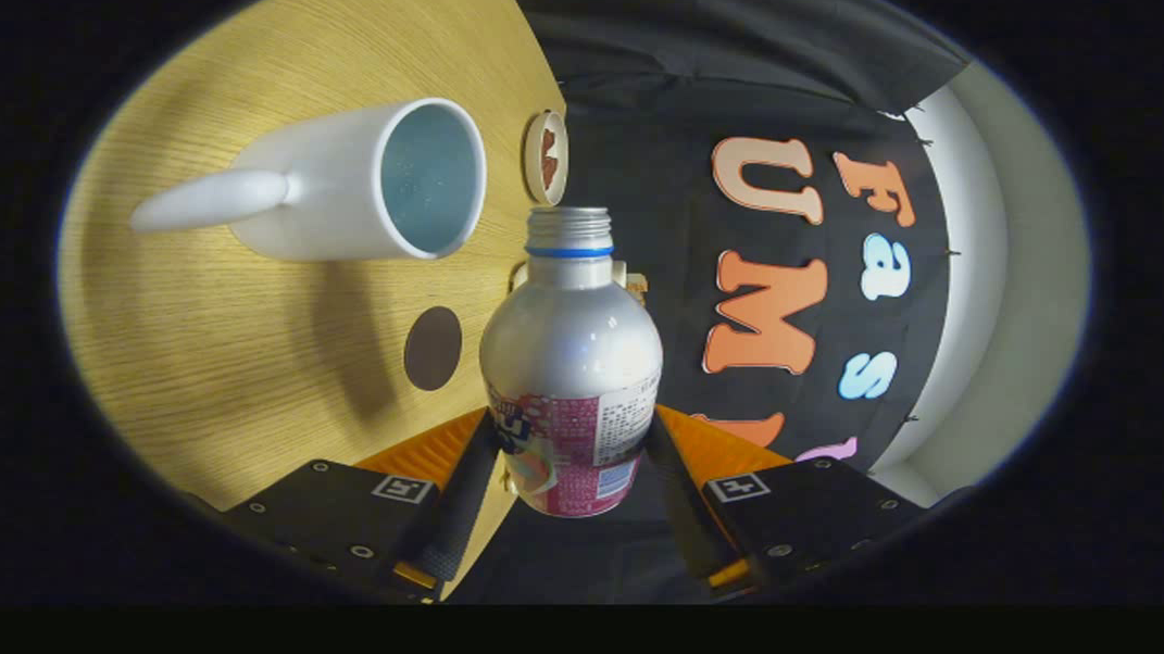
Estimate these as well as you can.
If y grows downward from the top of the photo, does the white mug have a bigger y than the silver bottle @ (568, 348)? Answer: No.
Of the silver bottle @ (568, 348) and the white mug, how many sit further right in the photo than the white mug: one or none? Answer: One.
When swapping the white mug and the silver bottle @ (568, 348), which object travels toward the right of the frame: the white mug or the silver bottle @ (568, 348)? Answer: The white mug.
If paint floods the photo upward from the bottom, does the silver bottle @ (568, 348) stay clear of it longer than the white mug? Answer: No.
